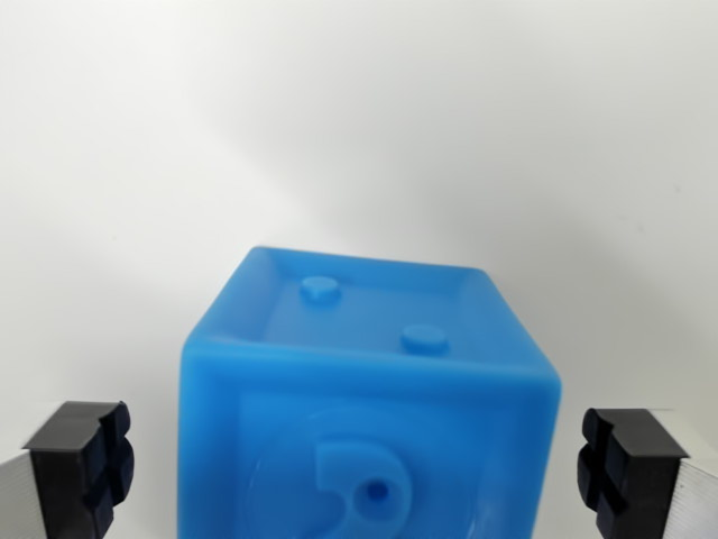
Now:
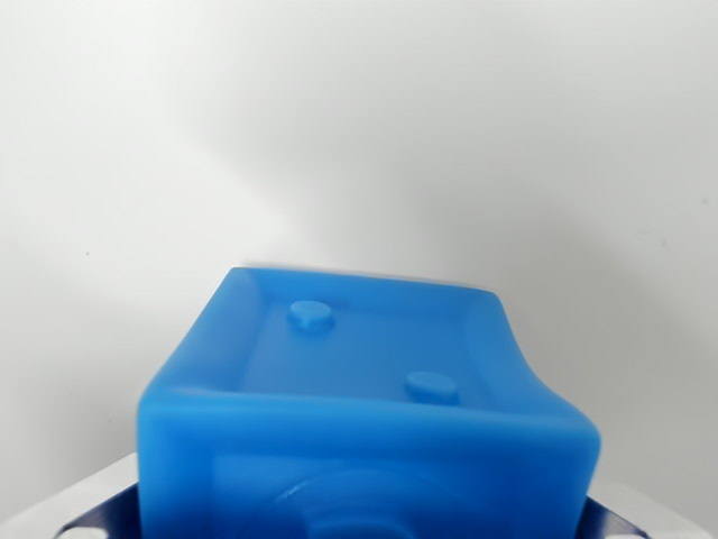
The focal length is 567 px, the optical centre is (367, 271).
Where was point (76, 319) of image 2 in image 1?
[104, 299]
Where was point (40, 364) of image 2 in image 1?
[70, 340]
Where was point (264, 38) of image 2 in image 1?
[279, 40]
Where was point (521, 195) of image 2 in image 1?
[515, 186]
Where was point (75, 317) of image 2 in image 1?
[103, 296]
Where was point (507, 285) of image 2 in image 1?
[503, 269]
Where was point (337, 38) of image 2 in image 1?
[346, 40]
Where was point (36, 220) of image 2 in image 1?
[68, 206]
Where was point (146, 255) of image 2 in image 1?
[169, 239]
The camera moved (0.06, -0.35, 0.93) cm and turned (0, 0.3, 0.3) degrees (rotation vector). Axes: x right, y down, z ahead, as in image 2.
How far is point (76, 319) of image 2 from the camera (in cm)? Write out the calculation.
In image 1: (104, 299)
Lens distortion: small
With the camera's turn undone = (104, 299) rotated by (0, -0.3, -0.3) degrees = (101, 300)
Parallax in x = 101 - 76 = 25 px
Pixels from centre = 101 - 367 = -266 px
Depth = (focal length * move right - pixels from centre * move ahead) / parallax = (567 * 0.06 - (-266) * 0.93) / 25 = (34.02 - (-247.38)) / 25 = 281.4 / 25 = 11.3 cm
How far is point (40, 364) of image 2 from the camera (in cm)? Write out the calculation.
In image 1: (70, 340)
Lens distortion: small
With the camera's turn undone = (70, 340) rotated by (0, -0.3, -0.3) degrees = (67, 342)
Parallax in x = 67 - 40 = 27 px
Pixels from centre = 67 - 367 = -300 px
Depth = (focal length * move right - pixels from centre * move ahead) / parallax = (567 * 0.06 - (-300) * 0.93) / 27 = (34.02 - (-279)) / 27 = 313.02 / 27 = 11.6 cm
